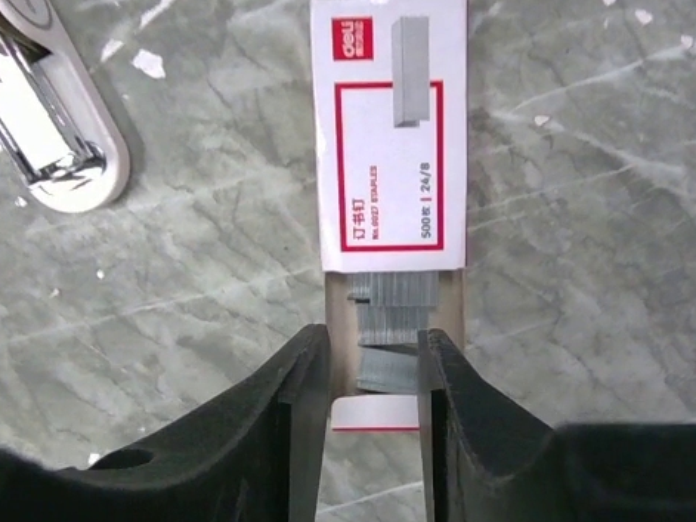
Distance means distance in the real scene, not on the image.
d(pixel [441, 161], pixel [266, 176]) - 0.05 m
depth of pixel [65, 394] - 0.20 m
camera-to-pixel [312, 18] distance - 0.16 m
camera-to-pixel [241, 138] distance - 0.18 m
